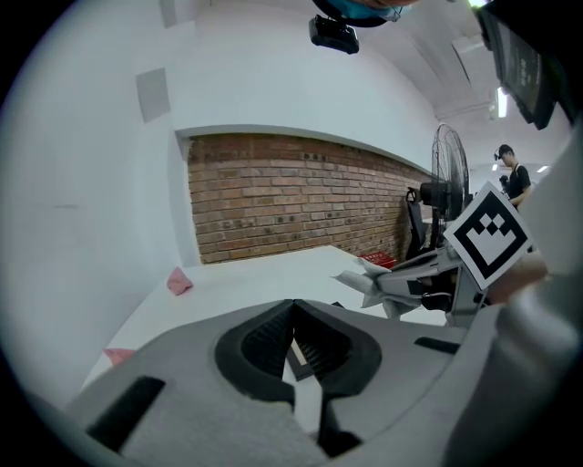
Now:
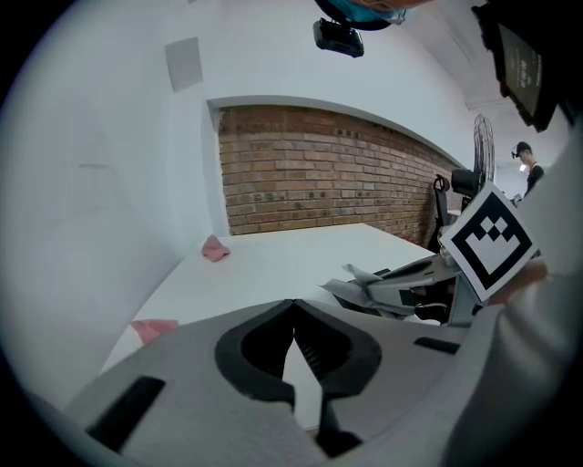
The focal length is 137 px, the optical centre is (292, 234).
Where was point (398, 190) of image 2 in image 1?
[369, 207]
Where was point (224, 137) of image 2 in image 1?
[193, 166]
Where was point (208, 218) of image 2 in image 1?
[175, 249]
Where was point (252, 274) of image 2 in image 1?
[207, 309]
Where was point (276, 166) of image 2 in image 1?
[244, 193]
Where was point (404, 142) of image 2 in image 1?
[373, 160]
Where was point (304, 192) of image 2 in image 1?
[273, 218]
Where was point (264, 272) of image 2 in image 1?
[218, 307]
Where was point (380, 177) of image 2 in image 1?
[349, 196]
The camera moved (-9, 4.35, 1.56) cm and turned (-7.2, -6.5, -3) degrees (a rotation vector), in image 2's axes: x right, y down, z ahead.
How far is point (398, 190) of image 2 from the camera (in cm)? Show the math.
Match in image 1: (369, 207)
Lens distortion: too large to triangulate
Estimated depth ≈ 96.8 cm
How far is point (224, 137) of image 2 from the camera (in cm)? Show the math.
Match in image 1: (193, 166)
Lens distortion: too large to triangulate
Estimated depth ≈ 61.1 cm
